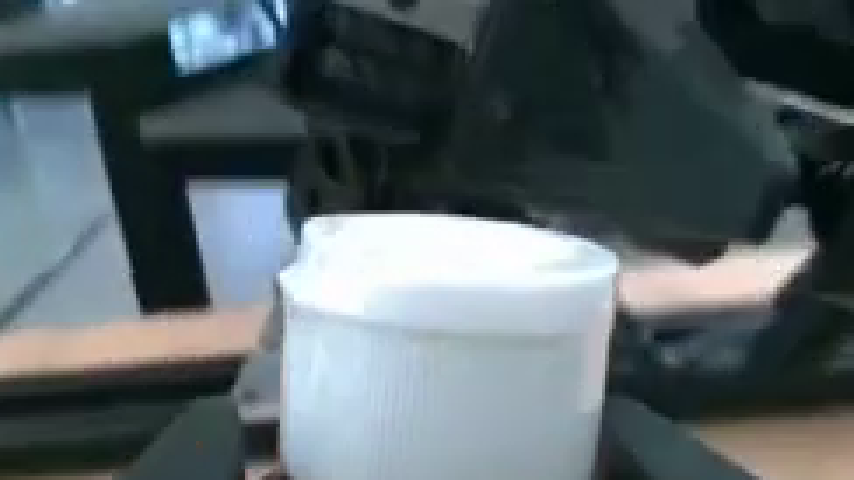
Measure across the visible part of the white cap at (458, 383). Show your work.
Real size ≈ 2.5 cm
Endpoints: (282, 371), (603, 394)
Apparent size = √((603 − 282)² + (394 − 371)²) = 322 px
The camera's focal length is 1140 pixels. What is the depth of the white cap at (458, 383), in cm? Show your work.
Distance = focal length × real size / apparent size = 1140 × 2.5 / 322 = 8.9 cm
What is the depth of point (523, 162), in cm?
21.0
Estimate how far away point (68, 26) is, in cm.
102.2
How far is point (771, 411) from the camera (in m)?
0.44
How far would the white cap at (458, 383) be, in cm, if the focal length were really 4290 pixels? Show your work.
Distance = focal length × real size / apparent size = 4290 × 2.5 / 322 = 33.3 cm
